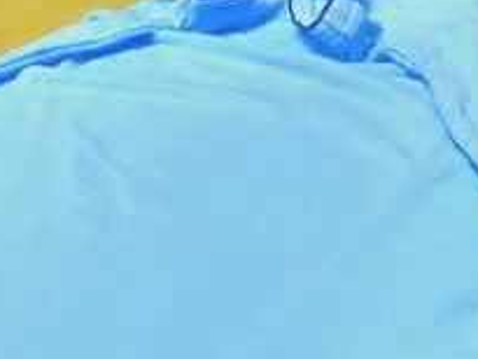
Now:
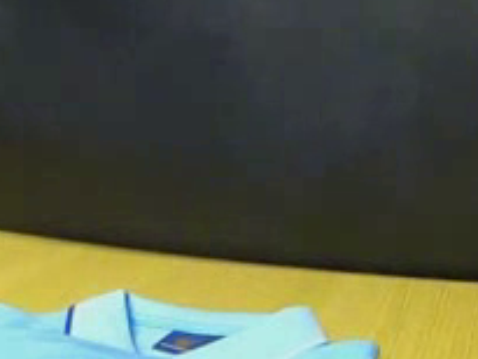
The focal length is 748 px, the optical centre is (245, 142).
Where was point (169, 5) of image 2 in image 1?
out of view
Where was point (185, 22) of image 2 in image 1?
out of view
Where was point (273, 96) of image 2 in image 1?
out of view
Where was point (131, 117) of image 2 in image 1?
out of view
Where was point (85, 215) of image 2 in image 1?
out of view
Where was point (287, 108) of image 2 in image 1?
out of view
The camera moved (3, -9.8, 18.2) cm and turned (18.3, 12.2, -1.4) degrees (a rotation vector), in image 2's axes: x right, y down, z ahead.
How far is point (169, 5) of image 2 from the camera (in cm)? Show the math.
Same point in image 1: out of view, so can't triangulate
Estimated depth ≈ 58.8 cm
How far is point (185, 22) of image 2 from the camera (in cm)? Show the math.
Same point in image 1: out of view, so can't triangulate
Estimated depth ≈ 58.7 cm
